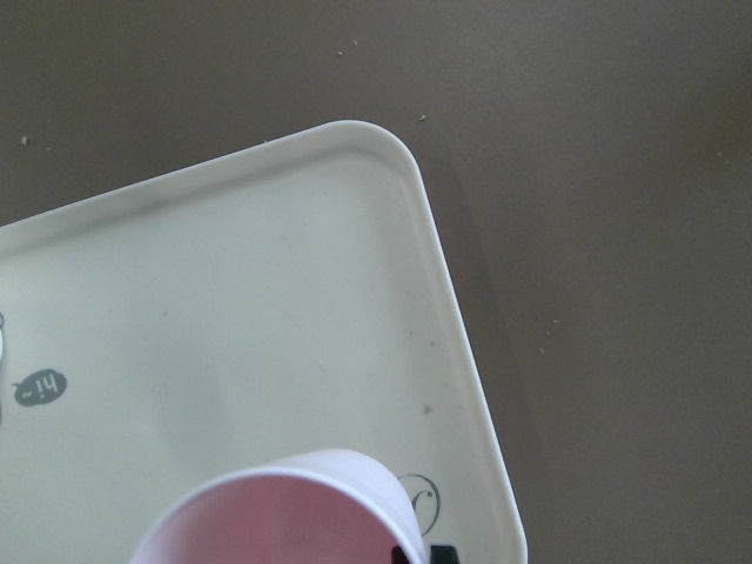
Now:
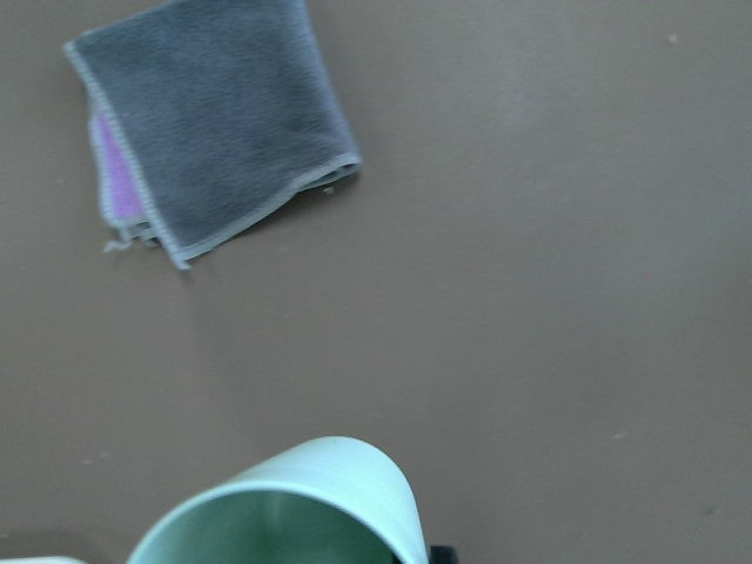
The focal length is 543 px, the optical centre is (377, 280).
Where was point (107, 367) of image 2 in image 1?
out of view
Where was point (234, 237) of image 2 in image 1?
out of view
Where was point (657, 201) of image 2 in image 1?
out of view
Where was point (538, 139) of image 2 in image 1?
out of view
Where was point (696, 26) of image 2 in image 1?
out of view
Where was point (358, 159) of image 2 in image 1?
out of view
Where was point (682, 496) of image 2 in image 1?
out of view
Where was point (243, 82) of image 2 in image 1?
out of view
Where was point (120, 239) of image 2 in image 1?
out of view
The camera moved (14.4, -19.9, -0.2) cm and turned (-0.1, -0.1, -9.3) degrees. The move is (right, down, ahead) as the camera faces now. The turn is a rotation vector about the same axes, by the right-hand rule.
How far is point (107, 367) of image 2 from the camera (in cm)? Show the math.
Same point in image 1: out of view, so can't triangulate
Estimated depth ≈ 27.2 cm
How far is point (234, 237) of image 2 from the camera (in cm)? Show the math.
Same point in image 1: out of view, so can't triangulate
Estimated depth ≈ 27.3 cm
